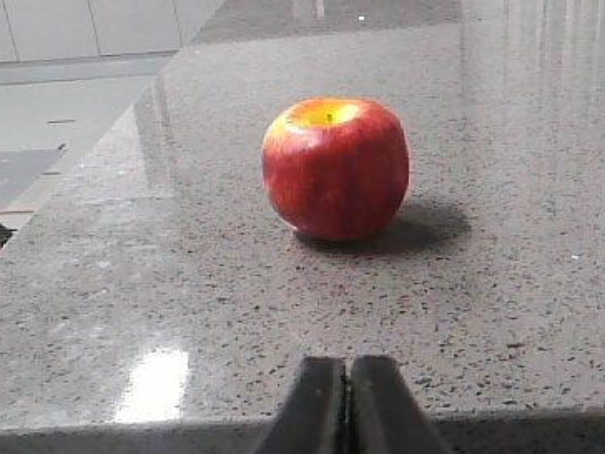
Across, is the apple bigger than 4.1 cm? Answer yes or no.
Yes
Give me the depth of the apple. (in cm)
37.2 cm
